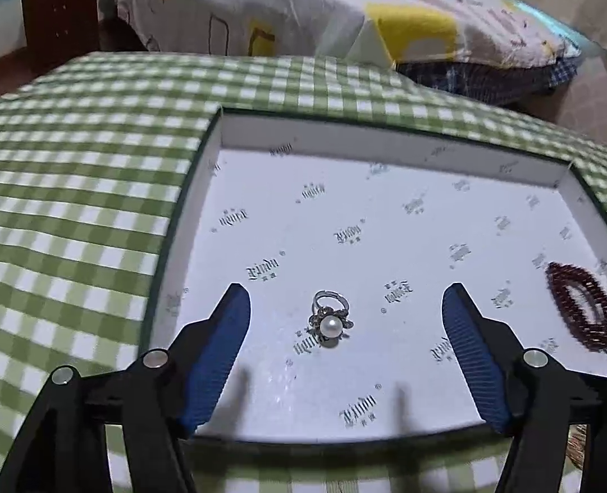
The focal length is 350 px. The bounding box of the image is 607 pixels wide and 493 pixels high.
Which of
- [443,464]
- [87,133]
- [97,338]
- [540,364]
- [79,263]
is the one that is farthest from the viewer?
[87,133]

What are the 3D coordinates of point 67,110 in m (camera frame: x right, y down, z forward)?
(-0.245, -0.124, 0.271)

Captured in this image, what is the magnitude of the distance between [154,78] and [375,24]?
0.947 feet

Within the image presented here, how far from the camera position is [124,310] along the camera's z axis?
0.167 metres

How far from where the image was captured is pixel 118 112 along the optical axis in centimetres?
27.3

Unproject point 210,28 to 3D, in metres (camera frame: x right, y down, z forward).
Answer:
(-0.230, -0.487, 0.661)

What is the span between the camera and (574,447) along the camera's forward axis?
0.129 meters

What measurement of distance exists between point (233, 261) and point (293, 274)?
35 millimetres

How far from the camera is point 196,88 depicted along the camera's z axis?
304mm

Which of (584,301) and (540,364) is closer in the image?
(540,364)

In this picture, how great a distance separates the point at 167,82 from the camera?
0.304 m

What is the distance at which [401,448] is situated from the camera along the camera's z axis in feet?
0.457

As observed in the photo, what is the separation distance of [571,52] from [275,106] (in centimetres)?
151.3

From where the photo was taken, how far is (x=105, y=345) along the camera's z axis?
153 millimetres

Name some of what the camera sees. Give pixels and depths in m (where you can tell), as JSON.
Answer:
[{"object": "white-lined tray", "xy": [392, 147], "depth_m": 0.255}, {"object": "silver pearl ring", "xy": [329, 322]}]

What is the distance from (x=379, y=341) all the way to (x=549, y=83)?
4.740 ft

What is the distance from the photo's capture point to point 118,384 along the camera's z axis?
75 mm

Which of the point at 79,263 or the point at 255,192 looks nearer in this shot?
the point at 79,263
